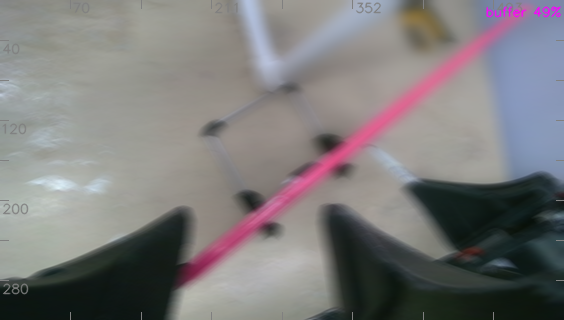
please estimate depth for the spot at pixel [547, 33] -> The spot at pixel [547, 33] sits 0.633 metres from the camera.
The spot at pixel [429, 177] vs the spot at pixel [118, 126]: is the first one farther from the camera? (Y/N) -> Y
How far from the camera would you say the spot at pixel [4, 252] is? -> The range from the camera to the spot at pixel [4, 252] is 0.315 metres.
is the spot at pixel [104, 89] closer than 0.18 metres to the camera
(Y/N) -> N
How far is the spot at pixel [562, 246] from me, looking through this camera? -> The z-distance from the camera to the spot at pixel [562, 246] is 0.267 metres.
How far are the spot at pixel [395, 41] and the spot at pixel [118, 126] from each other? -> The spot at pixel [395, 41] and the spot at pixel [118, 126] are 0.491 metres apart.
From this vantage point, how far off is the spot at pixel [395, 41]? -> From the lens, the spot at pixel [395, 41] is about 0.577 metres away.
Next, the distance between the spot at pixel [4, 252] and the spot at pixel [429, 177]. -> The distance from the spot at pixel [4, 252] to the spot at pixel [429, 177] is 0.627 metres.
